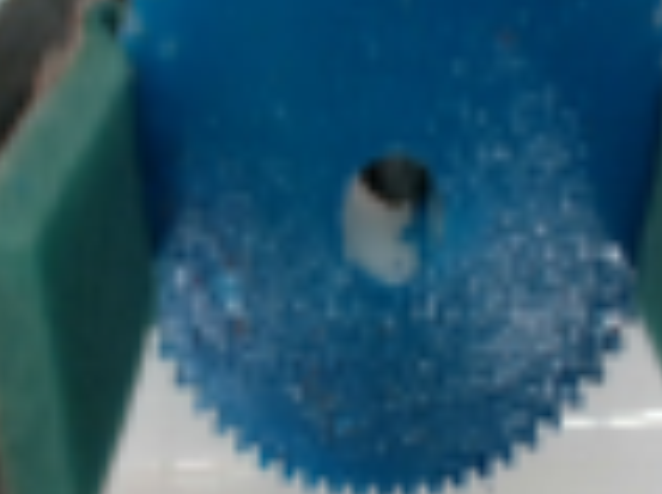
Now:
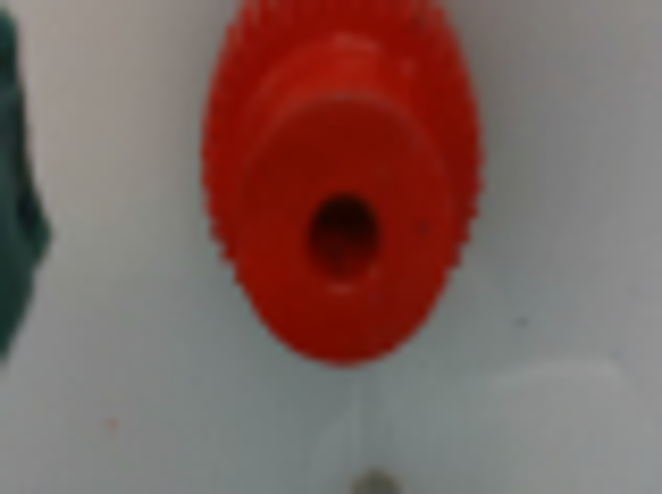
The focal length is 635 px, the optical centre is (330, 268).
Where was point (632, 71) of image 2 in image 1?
out of view
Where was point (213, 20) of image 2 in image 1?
out of view
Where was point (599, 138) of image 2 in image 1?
out of view
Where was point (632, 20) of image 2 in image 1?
out of view
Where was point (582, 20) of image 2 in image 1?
out of view
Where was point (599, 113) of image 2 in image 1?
out of view
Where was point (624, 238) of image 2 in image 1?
out of view
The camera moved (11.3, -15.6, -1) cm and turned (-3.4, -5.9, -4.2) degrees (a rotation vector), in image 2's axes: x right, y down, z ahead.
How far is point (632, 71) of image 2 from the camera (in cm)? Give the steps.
Same point in image 1: out of view, so can't triangulate
Depth by eye ≈ 20.6 cm
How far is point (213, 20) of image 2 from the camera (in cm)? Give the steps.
Same point in image 1: out of view, so can't triangulate
Depth by eye ≈ 20.7 cm
